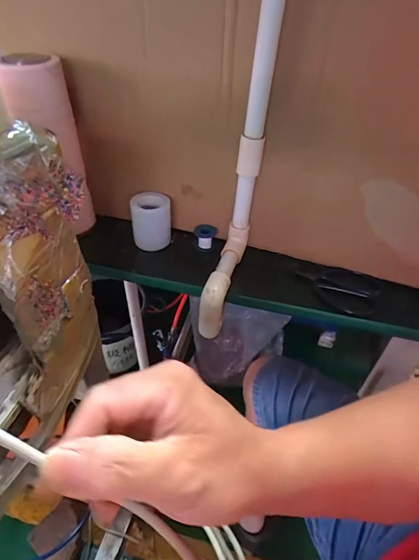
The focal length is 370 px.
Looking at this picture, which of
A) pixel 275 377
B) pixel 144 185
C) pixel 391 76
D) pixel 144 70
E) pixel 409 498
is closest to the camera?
pixel 391 76

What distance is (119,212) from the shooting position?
53.0 centimetres

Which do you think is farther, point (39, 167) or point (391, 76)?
point (39, 167)

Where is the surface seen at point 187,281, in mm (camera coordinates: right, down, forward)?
(-27, 2, 454)

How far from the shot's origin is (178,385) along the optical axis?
0.627ft

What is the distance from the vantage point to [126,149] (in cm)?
46.0

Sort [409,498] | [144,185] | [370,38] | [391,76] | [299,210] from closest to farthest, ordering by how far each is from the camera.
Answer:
[370,38] < [391,76] < [409,498] < [299,210] < [144,185]

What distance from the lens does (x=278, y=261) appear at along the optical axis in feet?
1.593

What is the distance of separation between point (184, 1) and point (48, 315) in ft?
1.036

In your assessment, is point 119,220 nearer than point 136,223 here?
No

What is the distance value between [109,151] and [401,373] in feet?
1.898

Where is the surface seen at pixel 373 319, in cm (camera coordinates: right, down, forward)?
(18.7, 4.5, 41.8)

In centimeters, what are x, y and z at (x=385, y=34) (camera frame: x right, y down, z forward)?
(8.6, -12.0, 17.9)

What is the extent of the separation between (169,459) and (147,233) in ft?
1.132

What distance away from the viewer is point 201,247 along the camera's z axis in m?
0.495

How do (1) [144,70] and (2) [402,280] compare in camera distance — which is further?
(2) [402,280]

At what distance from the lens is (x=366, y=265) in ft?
1.519

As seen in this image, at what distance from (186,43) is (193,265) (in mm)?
243

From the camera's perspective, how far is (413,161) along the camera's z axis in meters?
0.334

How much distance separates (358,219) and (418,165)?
0.304 ft

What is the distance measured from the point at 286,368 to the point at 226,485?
434 mm

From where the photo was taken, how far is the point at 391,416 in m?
0.284

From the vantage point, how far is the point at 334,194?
40.3 cm
